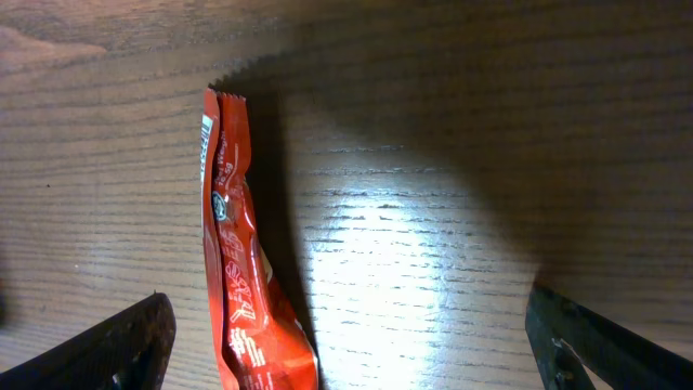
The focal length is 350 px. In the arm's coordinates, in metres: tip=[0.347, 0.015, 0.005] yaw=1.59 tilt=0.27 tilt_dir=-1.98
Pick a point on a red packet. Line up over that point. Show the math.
Red packet: at (263, 351)
Where the gripper would land: (356, 286)
Gap right in the image ≈ -0.026 m
Gap up in the image ≈ -0.019 m
Image right, in the arm's axes = (cos(yaw), sin(yaw)) = (cos(1.59), sin(1.59)) = (-0.019, 1.000)
Image up, in the arm's axes = (-sin(yaw), cos(yaw)) = (-1.000, -0.019)
Move = gap right × image right + gap up × image up = -0.026 × (-0.019, 1.000) + (-0.019) × (-1.000, -0.019) = (0.019, -0.026) m
New position = tip + move = (0.347, 0.015) + (0.019, -0.026) = (0.366, -0.011) m
Length of the move = √(0.019² + (-0.026)²) = 0.032 m
Lined up before moving (within 0.02 m)? 0.032 ≥ 0.02, so no
